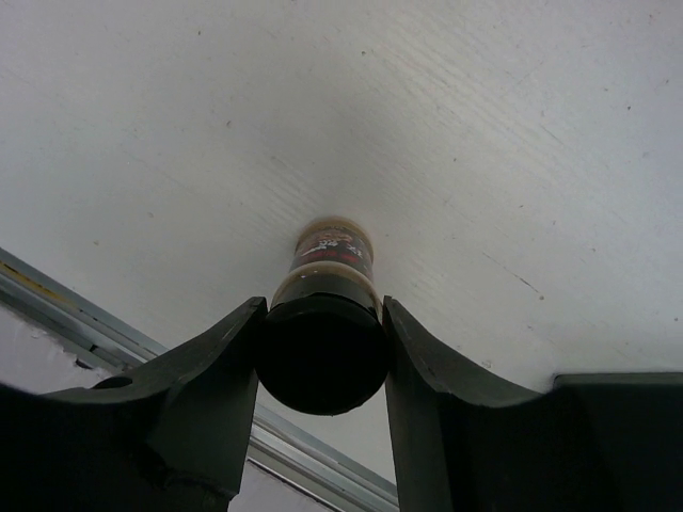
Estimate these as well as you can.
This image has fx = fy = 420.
Please determine how far apart the spot at pixel <413, 366> and the spot at pixel <434, 212> are. (Unit: metres) Digits only. Answer: 0.134
Which of the two, the spot at pixel <413, 366> or the spot at pixel <434, 212>, is further from the camera? Answer: spot at pixel <434, 212>
So how far away from us is the spot at pixel <603, 337> in this picture? (Unit: metres) Digits only. Answer: 0.227
